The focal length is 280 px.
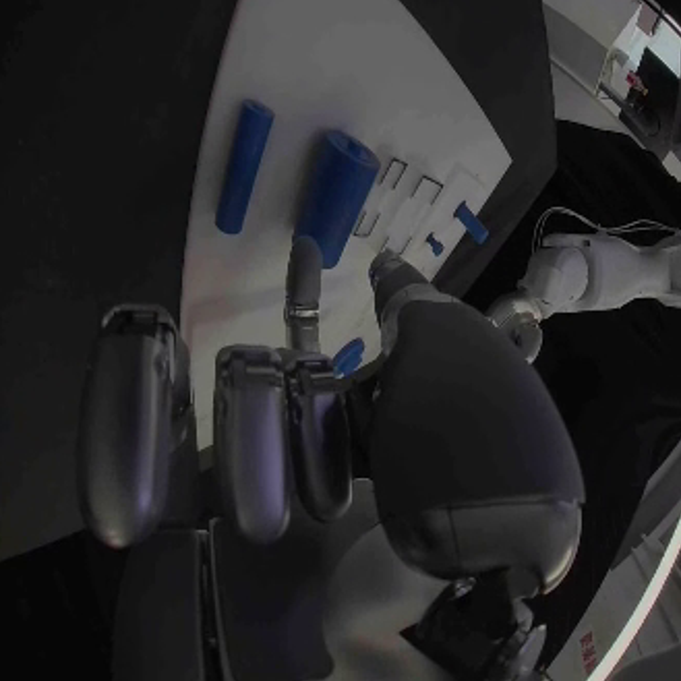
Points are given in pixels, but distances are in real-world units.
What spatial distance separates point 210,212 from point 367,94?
0.307ft

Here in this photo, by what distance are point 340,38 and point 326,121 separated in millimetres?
35

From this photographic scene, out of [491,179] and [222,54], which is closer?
[222,54]

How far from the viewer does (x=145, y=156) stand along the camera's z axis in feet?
0.27

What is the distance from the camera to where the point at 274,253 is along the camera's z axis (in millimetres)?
173

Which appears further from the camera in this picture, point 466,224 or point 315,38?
point 466,224

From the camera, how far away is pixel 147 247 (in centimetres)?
11.4

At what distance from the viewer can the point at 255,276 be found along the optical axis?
0.576ft

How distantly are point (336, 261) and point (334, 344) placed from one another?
0.18 metres

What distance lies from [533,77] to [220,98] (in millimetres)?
324

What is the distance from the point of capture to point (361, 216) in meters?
0.19

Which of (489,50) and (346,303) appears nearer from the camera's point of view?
(489,50)

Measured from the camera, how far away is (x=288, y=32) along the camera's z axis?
3.05 inches

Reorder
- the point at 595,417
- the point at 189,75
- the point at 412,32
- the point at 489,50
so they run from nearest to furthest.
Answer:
the point at 189,75 < the point at 412,32 < the point at 489,50 < the point at 595,417

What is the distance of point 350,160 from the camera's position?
122 millimetres

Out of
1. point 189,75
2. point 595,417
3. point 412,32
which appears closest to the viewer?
point 189,75

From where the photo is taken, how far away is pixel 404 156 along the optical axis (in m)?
0.17

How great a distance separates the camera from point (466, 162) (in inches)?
9.36

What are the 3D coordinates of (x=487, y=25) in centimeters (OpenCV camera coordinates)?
(10.3, -17.8, 13.0)

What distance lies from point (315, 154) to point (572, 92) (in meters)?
1.82

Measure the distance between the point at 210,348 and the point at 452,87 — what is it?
22.7 centimetres

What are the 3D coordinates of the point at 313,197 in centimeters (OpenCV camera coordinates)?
(-1.5, -6.1, 14.0)

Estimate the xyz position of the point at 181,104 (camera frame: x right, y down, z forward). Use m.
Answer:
(-0.060, -0.068, 0.078)
